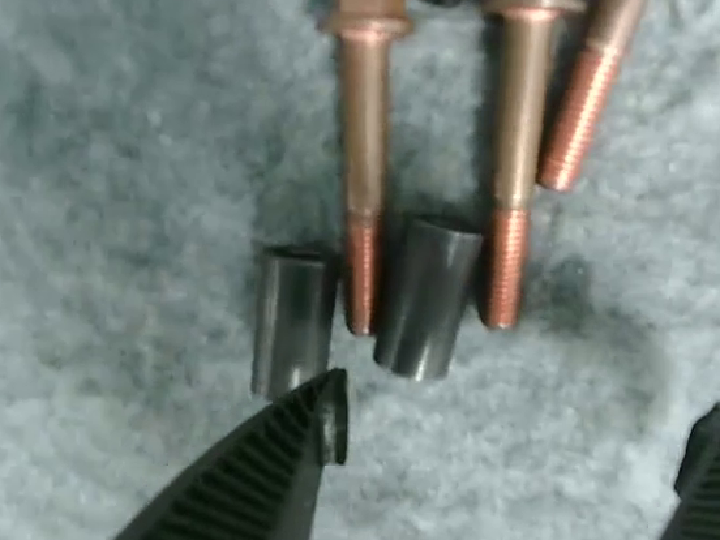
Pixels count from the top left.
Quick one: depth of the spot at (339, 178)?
approximately 0.136 m
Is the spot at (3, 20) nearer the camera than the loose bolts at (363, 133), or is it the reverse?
the loose bolts at (363, 133)
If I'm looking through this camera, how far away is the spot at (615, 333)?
approximately 0.130 m
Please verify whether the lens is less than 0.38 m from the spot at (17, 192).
yep
